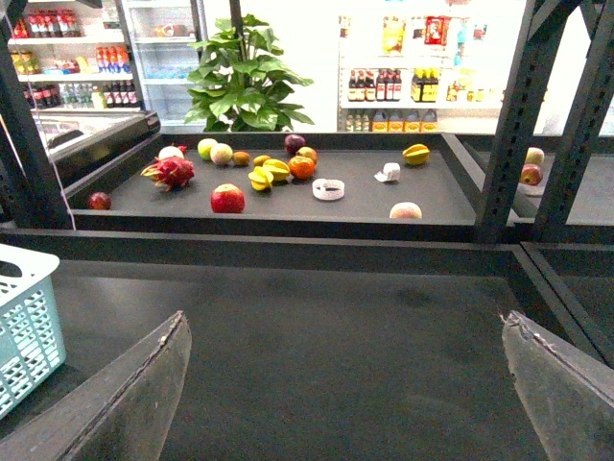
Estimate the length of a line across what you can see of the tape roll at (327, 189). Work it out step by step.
Physical size ≈ 9.4 cm
Edge pixels: (313, 189), (343, 189)
Size in the image = 343 − 313 = 30 px
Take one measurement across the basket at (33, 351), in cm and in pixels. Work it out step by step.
Physical size ≈ 20.9 cm
Edge pixels: (32, 251), (32, 390)
Size in the image = 390 − 251 = 139 px
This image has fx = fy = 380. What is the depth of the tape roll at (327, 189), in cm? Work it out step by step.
Distance from the camera = focal length × physical size ÷ size in the image = 380 × 9.4 ÷ 30 = 119.1 cm
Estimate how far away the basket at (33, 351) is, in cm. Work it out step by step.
Distance from the camera = focal length × physical size ÷ size in the image = 380 × 20.9 ÷ 139 = 57.1 cm
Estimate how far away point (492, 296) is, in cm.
75.6
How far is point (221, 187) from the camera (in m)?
1.072
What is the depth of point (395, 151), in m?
1.520
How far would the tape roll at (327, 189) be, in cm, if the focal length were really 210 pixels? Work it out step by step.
Distance from the camera = focal length × physical size ÷ size in the image = 210 × 9.4 ÷ 30 = 65.8 cm
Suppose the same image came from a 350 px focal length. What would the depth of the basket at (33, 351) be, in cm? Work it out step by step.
Distance from the camera = focal length × physical size ÷ size in the image = 350 × 20.9 ÷ 139 = 52.6 cm
